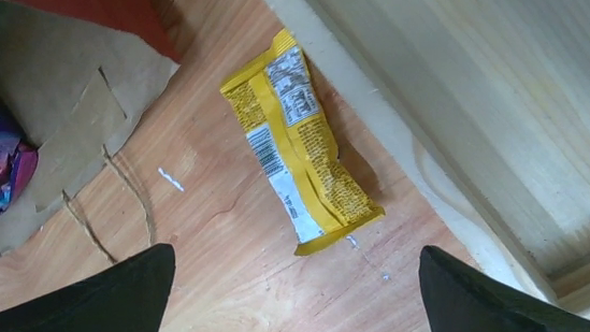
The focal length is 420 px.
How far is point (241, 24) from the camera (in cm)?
26.1
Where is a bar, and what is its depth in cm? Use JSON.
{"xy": [295, 156], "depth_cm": 24.7}
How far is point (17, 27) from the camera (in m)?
0.319
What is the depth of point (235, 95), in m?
0.261
